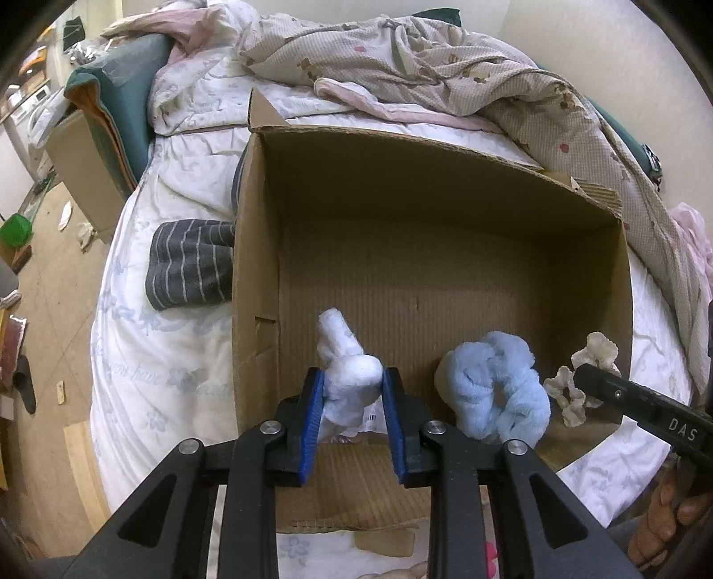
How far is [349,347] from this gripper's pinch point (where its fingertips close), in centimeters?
1.3

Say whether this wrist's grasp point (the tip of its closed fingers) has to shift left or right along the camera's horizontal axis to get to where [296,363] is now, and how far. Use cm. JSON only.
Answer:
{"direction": "left", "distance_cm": 4.1}

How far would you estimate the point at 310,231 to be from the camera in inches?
8.03

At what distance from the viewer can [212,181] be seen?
29.7cm

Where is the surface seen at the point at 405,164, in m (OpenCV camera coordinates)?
(0.027, -0.073, 0.129)

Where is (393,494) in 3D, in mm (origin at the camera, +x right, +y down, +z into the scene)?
(22, 106, 124)

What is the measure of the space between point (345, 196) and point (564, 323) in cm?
24.7

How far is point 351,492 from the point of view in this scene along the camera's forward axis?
12.6 centimetres

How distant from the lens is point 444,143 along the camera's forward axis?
112 millimetres

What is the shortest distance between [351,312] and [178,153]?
391 mm

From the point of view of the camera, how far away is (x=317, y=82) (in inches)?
16.92

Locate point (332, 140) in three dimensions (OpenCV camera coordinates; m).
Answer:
(-0.010, -0.074, 0.110)

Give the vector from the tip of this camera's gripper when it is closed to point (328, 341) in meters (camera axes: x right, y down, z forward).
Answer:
(-0.012, -0.015, 0.006)

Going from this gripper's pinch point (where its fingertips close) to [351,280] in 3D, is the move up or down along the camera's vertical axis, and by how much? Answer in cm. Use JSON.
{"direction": "up", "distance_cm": 5.2}

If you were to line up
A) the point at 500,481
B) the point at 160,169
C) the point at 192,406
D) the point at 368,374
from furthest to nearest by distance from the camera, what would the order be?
the point at 160,169 → the point at 192,406 → the point at 368,374 → the point at 500,481

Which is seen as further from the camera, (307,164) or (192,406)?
(192,406)

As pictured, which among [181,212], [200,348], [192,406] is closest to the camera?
[192,406]

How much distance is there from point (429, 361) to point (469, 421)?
0.197ft

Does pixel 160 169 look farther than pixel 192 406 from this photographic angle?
Yes

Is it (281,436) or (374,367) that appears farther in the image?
(374,367)

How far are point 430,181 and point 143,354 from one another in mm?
266

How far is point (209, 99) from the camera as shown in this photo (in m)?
0.416

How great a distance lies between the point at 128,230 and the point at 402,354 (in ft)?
1.137

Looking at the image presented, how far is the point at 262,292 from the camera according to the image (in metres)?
0.136

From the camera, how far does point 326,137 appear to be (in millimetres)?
107

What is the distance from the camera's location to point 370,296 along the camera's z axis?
208mm

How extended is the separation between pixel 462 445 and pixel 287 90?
0.678m
